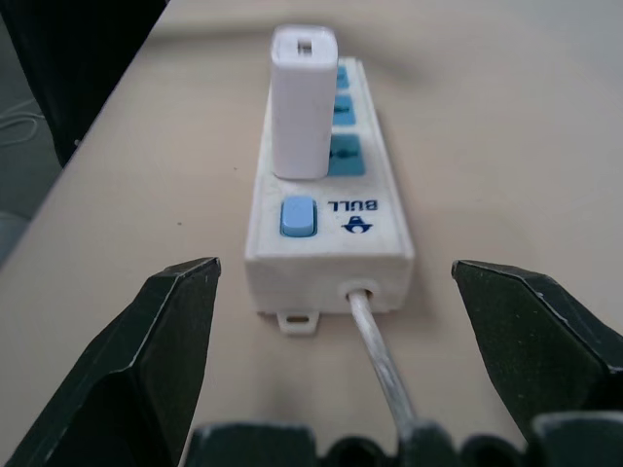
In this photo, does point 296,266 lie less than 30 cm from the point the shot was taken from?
yes
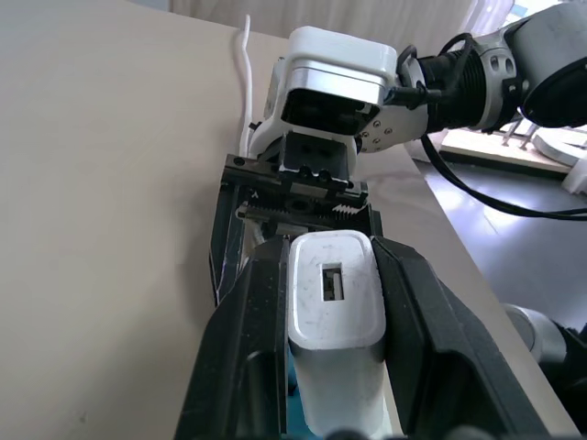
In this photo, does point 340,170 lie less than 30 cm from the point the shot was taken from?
yes
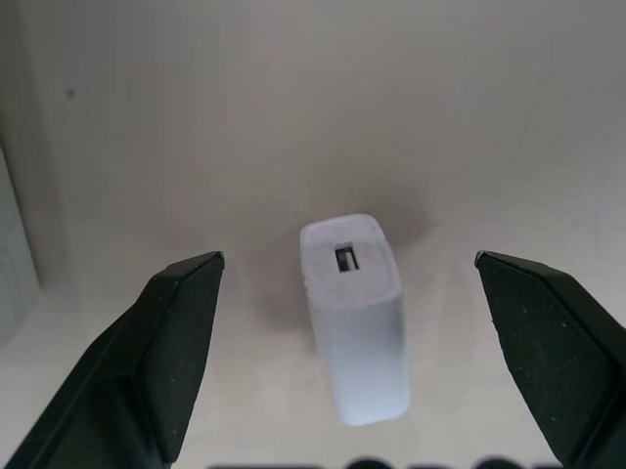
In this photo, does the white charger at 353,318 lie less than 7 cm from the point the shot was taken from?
no
